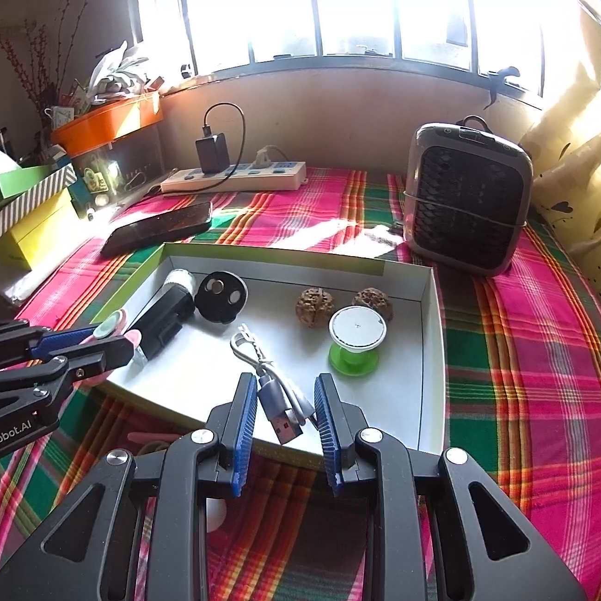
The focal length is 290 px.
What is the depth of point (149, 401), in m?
0.136
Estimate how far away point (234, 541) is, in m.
0.111
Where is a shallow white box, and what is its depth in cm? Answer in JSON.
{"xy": [431, 351], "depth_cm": 16.1}
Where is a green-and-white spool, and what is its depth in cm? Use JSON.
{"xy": [354, 341], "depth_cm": 15.6}
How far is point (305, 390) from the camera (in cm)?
17.2
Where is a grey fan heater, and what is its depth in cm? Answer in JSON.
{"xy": [467, 203], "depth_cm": 19.0}
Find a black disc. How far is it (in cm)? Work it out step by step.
Pixel: (221, 294)
Edge pixels: (212, 322), (229, 272)
Size in pixels = √((229 − 212)² + (322 − 272)²) = 53 px
Real size ≈ 4.1 cm
Distance from the camera = focal length × real size / size in pixels = 290 × 4.1 / 53 = 22.4 cm
